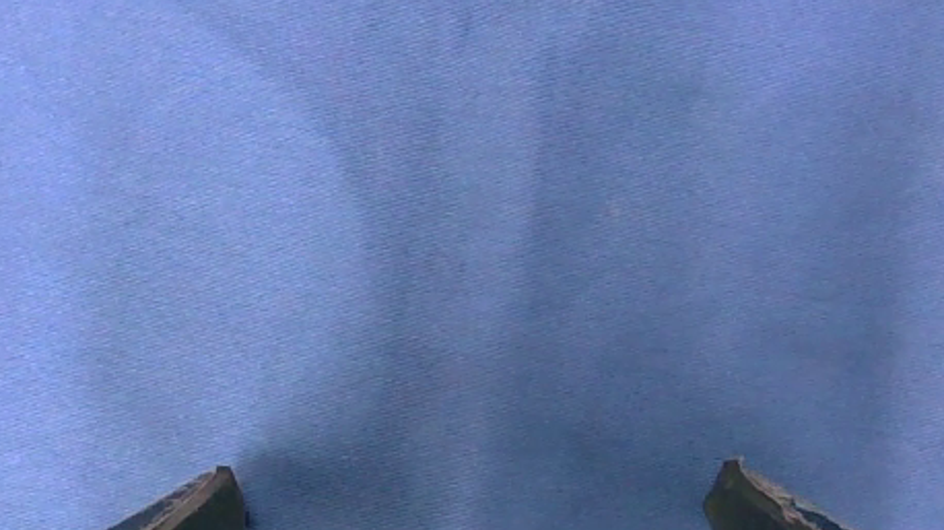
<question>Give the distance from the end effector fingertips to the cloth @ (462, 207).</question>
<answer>0.048 meters.</answer>
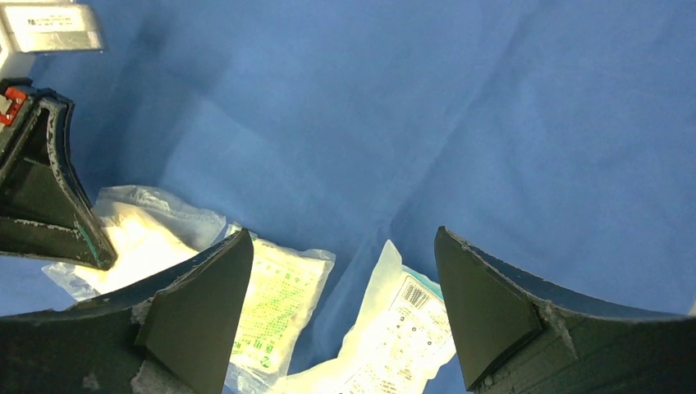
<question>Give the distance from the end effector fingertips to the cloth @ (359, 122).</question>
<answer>0.172 meters.</answer>
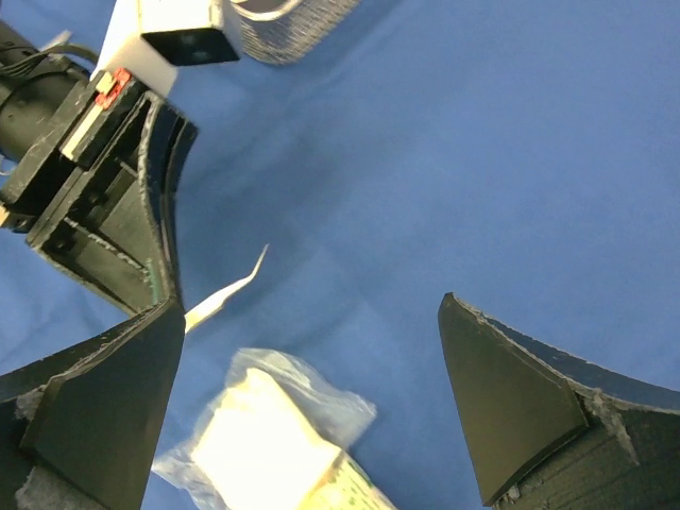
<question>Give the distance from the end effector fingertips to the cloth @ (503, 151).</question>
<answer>0.264 meters.</answer>
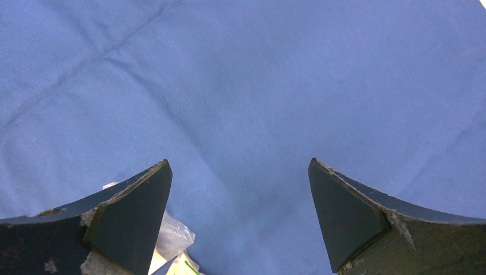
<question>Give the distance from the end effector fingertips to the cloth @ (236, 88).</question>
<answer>0.134 meters.</answer>
